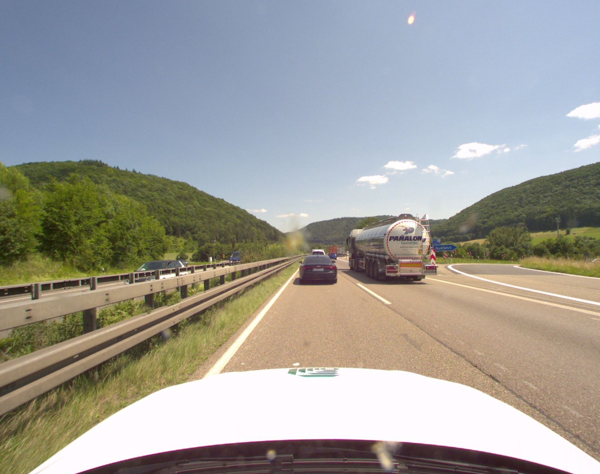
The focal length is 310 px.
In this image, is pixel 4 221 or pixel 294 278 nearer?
pixel 294 278

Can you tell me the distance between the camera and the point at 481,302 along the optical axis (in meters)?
8.74

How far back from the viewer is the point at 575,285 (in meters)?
12.9

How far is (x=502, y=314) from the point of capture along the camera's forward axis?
23.3ft

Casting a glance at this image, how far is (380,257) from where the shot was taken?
18179mm

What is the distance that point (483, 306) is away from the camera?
8.19m

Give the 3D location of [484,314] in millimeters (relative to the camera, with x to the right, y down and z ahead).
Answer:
(4320, 1787, 7092)

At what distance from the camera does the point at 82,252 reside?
3369cm

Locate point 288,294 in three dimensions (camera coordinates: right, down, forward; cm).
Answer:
(-40, 206, 1119)

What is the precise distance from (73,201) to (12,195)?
15.6ft

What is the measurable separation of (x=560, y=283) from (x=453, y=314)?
10.4 m

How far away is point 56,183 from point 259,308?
41.2 metres

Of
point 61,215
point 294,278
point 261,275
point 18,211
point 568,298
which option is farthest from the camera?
point 61,215

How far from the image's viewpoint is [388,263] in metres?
16.0

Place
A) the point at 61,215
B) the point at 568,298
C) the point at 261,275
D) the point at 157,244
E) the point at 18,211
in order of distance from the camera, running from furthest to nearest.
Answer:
the point at 157,244 > the point at 61,215 > the point at 18,211 > the point at 261,275 > the point at 568,298

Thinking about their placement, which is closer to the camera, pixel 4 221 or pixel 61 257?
pixel 4 221

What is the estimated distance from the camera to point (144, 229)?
47.0m

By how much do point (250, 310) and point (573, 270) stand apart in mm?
22656

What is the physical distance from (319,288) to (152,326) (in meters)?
9.32

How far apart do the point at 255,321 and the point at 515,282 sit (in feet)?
44.1

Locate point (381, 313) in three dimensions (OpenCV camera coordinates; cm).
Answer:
(199, 184, 747)

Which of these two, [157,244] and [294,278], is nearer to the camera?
[294,278]

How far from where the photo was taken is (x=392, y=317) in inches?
278
